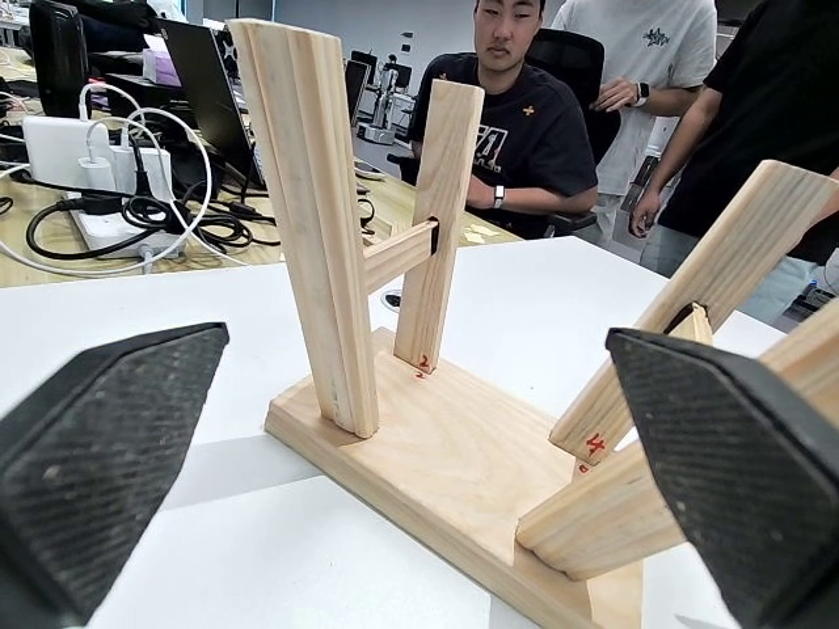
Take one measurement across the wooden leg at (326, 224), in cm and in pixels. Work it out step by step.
Actual size ≈ 20.8 cm
Endpoints: (283, 27), (373, 432)
Size in the image = √((373 - 283)² + (432 - 27)²) = 415 px
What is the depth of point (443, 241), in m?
0.267
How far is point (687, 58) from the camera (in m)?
1.111
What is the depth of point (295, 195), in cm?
15.9
